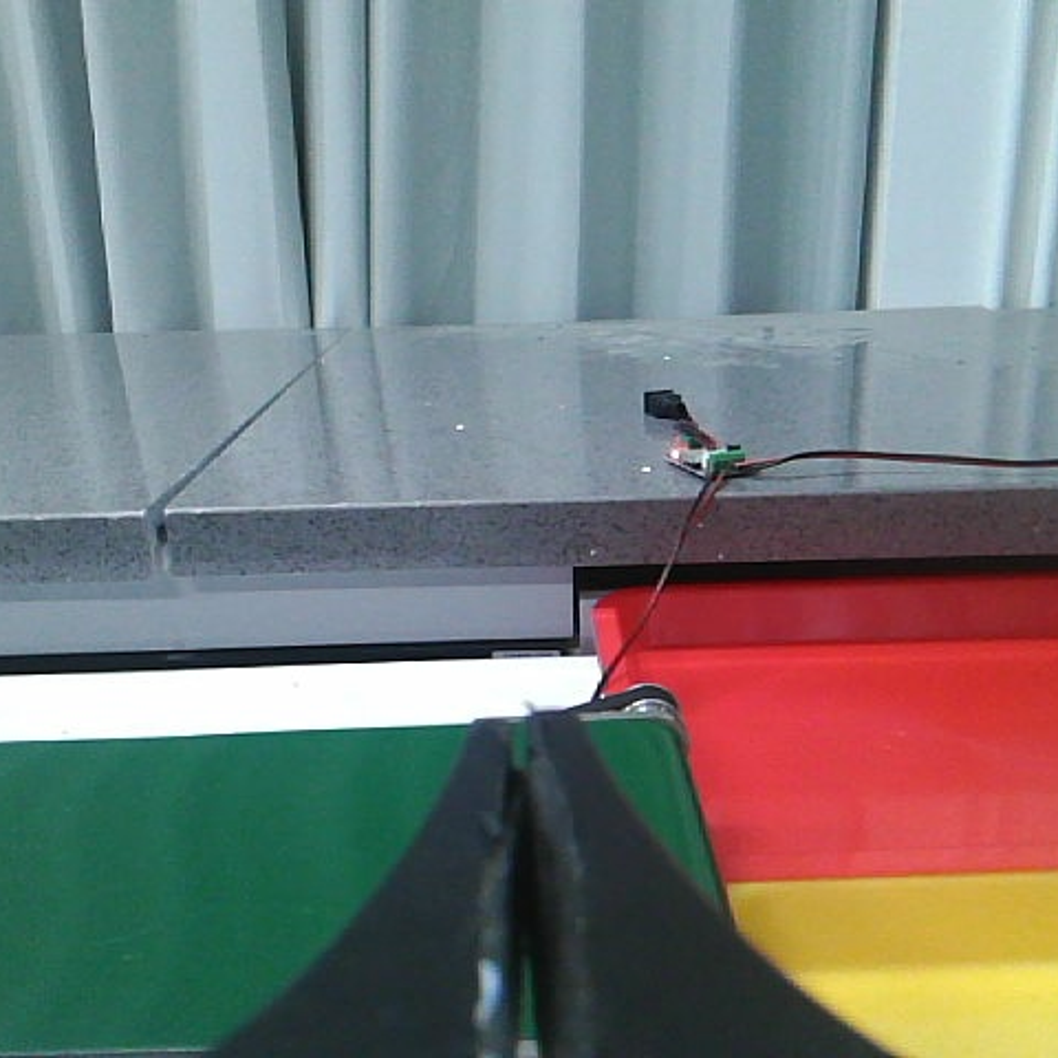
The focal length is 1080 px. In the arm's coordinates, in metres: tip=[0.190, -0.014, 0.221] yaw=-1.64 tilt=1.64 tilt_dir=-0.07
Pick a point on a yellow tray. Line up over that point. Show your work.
Yellow tray: pixel (1006, 959)
Where the gripper would land: below the image
Offset right in the image ≈ 0.157 m
Offset up in the image ≈ 0.211 m
Image right, in the arm's axes = (cos(yaw), sin(yaw)) = (cos(-1.64), sin(-1.64)) = (-0.069, -0.998)
Image up, in the arm's axes = (-sin(yaw), cos(yaw)) = (0.998, -0.069)
Move = offset right × image right + offset up × image up = 0.157 × (-0.069, -0.998) + 0.211 × (0.998, -0.069) = (0.200, -0.171) m
New position = tip + move = (0.190, -0.014) + (0.200, -0.171) = (0.390, -0.185) m
Length of the move = √(0.200² + (-0.171)²) = 0.263 m
Lined up already (within 0.02 m)? 0.263 ≥ 0.02, so no
